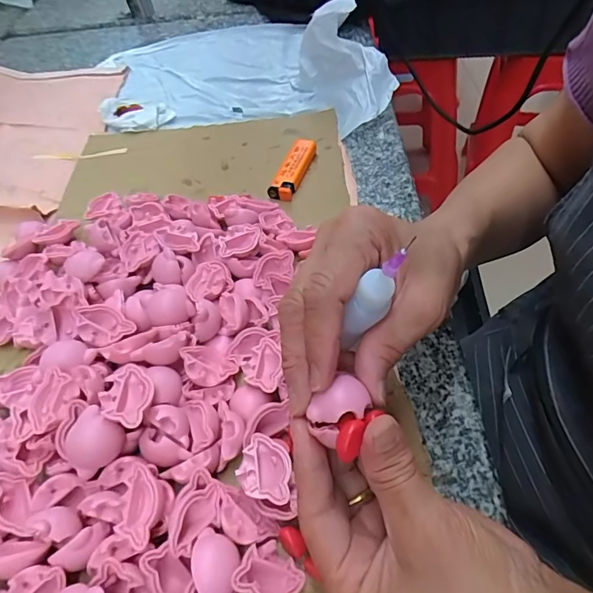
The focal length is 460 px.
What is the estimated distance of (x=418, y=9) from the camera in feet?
3.22

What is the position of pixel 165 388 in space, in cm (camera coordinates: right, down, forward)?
(-7.8, 5.4, 28.5)

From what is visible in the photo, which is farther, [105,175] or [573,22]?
[573,22]

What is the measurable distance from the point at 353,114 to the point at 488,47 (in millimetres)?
850

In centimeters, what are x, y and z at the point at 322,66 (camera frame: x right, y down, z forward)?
(3.1, -27.0, 52.8)

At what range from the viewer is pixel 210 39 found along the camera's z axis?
68.5 cm

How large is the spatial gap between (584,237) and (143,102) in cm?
51.3

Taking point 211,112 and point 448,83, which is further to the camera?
point 448,83

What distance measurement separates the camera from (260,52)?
648 millimetres

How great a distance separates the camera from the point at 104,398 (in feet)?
0.87

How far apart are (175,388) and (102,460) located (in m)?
0.05

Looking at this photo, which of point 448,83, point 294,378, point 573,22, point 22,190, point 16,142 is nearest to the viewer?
point 294,378

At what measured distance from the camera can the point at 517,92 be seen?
119.8 cm

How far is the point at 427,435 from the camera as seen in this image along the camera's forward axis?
0.28 metres

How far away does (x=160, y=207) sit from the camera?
0.40 m

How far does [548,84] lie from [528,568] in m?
1.30

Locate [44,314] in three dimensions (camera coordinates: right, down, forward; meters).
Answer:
(-0.160, 0.011, 0.308)

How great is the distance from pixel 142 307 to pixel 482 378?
29.7cm

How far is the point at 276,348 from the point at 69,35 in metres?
0.72

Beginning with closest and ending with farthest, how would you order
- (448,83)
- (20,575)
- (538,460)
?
(20,575)
(538,460)
(448,83)

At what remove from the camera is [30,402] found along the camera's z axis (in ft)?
0.91

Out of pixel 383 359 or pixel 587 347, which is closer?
pixel 383 359

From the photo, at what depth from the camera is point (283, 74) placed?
1.935 ft
